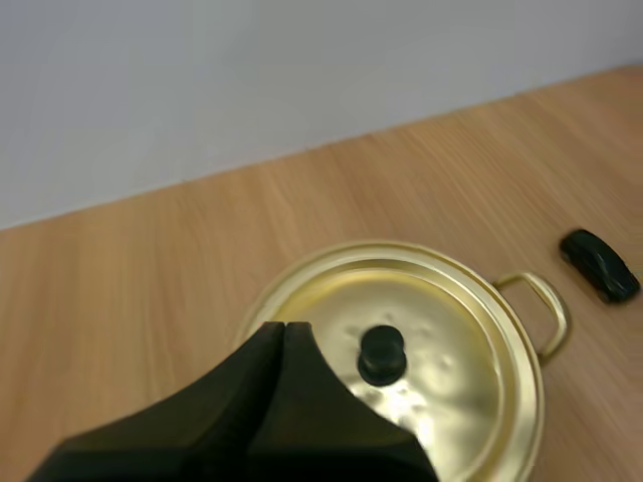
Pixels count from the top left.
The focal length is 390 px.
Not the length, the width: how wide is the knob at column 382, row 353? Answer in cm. Approx. 2.6 centimetres.
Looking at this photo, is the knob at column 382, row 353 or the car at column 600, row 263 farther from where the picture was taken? The car.
